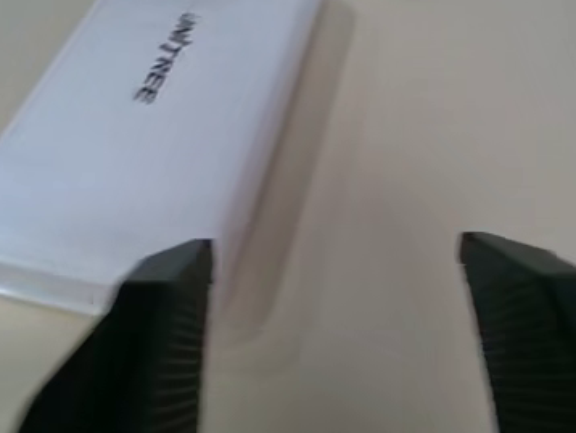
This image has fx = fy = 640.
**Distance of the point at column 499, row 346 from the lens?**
Its depth is about 87 mm.

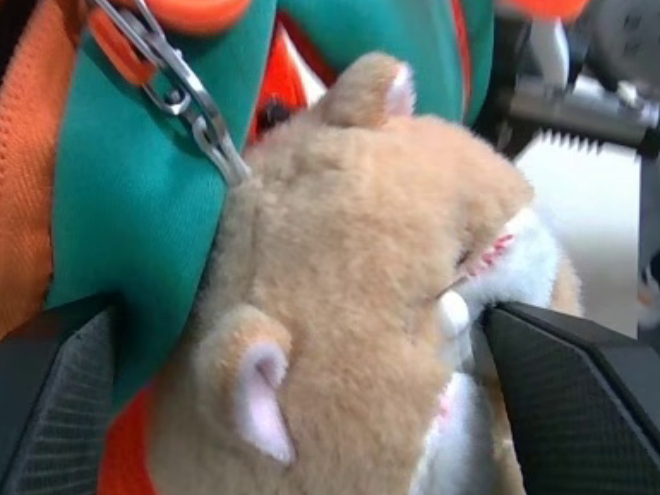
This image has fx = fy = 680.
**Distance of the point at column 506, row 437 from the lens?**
Its depth is about 98 mm.

